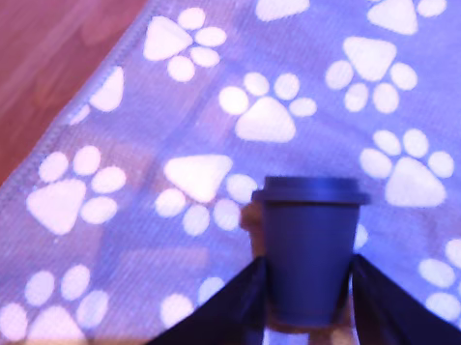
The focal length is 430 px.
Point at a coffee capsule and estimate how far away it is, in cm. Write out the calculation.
Pixel: (309, 246)
Opposite edges: (311, 177), (311, 327)
Apparent size = 327 - 177 = 150 px
True size ~ 4.1 cm
Distance = focal length * true size / apparent size = 430 * 4.1 / 150 = 11.8 cm
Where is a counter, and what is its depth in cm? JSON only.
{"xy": [44, 25], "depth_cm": 17.5}
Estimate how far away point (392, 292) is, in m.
0.101
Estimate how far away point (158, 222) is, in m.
0.147
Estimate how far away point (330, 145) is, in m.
0.155
